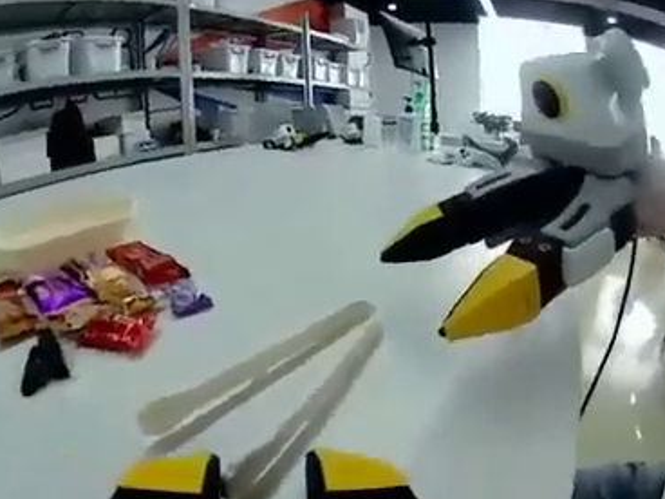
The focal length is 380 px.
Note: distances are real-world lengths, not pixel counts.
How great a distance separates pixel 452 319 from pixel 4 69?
2325mm

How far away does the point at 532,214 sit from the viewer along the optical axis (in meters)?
0.223

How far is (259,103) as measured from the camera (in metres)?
3.099

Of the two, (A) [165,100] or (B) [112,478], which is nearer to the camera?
(B) [112,478]

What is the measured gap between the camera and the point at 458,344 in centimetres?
20.2

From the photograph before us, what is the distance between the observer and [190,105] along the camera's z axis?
2228 mm

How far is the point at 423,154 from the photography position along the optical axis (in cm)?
122.3

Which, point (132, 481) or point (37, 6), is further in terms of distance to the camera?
point (37, 6)

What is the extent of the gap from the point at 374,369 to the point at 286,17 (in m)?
4.564

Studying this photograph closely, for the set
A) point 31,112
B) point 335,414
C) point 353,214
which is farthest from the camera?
point 31,112

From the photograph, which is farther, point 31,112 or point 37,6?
point 31,112

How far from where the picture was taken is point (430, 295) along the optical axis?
0.259 m

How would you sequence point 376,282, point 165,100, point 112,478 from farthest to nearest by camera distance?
point 165,100
point 376,282
point 112,478

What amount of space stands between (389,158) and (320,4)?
4.396m

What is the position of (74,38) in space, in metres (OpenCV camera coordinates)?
(-1.412, -1.302, 1.609)

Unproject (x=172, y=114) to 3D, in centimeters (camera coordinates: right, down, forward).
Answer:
(-124.6, -112.6, 277.3)

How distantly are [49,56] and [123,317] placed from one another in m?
2.190

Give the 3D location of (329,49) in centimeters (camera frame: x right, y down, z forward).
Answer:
(6.5, -244.8, 424.6)

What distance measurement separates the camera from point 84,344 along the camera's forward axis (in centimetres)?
17.7

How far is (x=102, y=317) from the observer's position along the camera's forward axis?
0.191 metres

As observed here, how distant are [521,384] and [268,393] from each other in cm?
12.6

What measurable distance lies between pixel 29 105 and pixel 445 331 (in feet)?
9.259

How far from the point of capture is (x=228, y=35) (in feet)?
10.249
